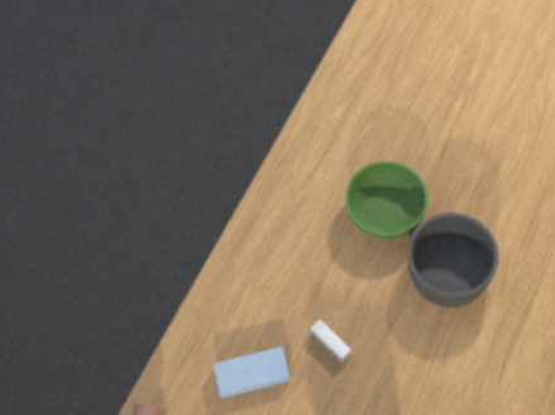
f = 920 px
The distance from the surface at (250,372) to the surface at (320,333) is 9cm.
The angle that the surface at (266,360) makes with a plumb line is 90 degrees.
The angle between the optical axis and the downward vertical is 26 degrees.
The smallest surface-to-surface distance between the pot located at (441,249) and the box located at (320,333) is 11cm.
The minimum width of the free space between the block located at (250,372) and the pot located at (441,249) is 17cm.
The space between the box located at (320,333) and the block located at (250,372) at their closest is 4cm.
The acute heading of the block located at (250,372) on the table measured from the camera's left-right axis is 12 degrees.
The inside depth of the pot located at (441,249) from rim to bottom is 5cm.
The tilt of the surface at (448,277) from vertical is 90 degrees.
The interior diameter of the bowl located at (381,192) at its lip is 9cm.
